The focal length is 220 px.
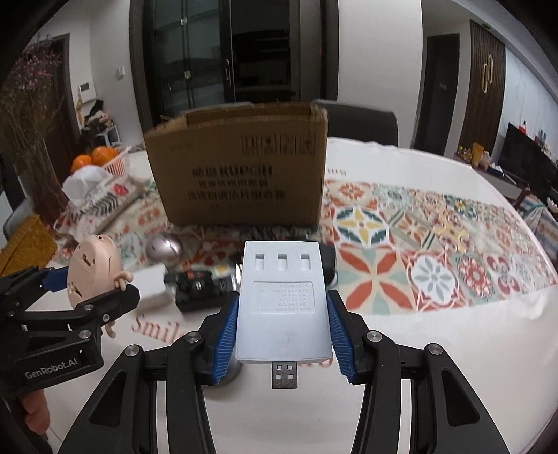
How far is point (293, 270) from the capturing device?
0.119m

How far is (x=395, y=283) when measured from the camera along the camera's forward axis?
0.227 metres

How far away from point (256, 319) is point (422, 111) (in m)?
3.936

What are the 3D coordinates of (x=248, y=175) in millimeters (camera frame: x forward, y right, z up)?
(245, -40, 77)

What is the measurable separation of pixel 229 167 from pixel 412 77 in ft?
5.048

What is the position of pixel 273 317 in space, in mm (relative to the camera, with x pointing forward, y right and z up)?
(102, -4, -38)

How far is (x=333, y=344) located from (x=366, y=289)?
14.9cm

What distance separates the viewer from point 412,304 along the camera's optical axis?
204mm

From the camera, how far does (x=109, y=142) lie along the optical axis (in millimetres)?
1269

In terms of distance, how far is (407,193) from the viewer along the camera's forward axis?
0.377 m

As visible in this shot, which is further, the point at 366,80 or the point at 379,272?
the point at 366,80

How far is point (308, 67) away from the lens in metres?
1.182

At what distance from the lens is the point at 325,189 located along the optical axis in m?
0.380

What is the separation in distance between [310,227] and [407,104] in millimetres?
1458

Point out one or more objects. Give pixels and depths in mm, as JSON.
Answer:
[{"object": "white USB hub", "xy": [283, 300], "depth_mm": 107}, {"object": "cardboard box", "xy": [241, 175], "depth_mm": 245}]

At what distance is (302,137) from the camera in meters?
0.211

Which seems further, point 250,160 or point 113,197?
point 113,197

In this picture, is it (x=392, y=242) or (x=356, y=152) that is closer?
(x=392, y=242)
